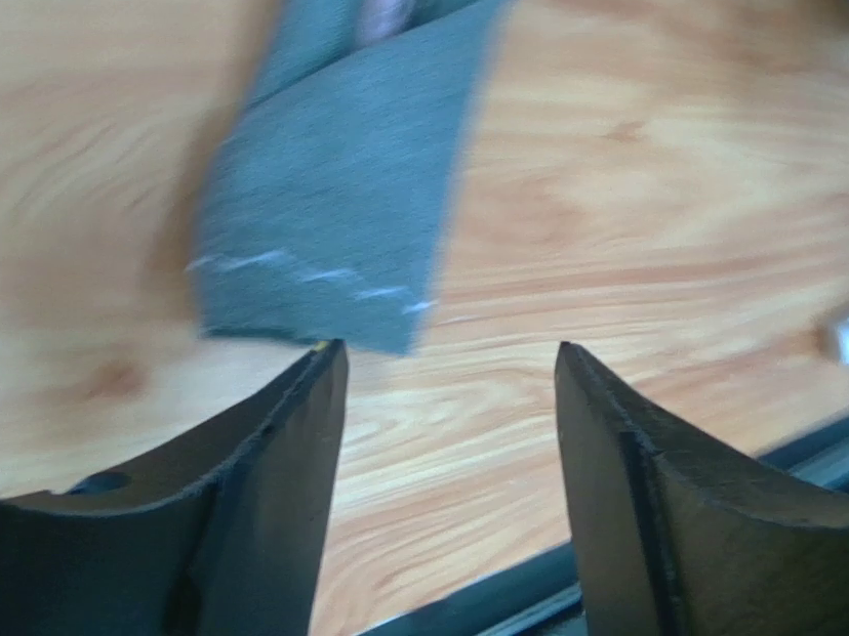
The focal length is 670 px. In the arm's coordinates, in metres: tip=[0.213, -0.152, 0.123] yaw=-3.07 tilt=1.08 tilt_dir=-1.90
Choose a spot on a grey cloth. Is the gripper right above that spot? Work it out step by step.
Grey cloth: at (324, 204)
Spot straight below the gripper: (270, 343)
Gap right in the picture ~ 0.003 m
Gap up in the picture ~ 0.046 m
Picture right, in the arm's axes = (cos(yaw), sin(yaw)) = (cos(-3.07), sin(-3.07)) = (-0.997, -0.072)
Picture up, in the arm's axes = (-sin(yaw), cos(yaw)) = (0.072, -0.997)
Move = gap right * picture right + gap up * picture up = 0.003 * (-0.997, -0.072) + 0.046 * (0.072, -0.997) = (0.000, -0.046) m
New position = tip + move = (0.213, -0.152) + (0.000, -0.046) = (0.213, -0.198) m
Length of the move = sqrt(0.000**2 + (-0.046)**2) = 0.046 m
Lined up (within 0.02 m)? 0.046 >= 0.02, so no
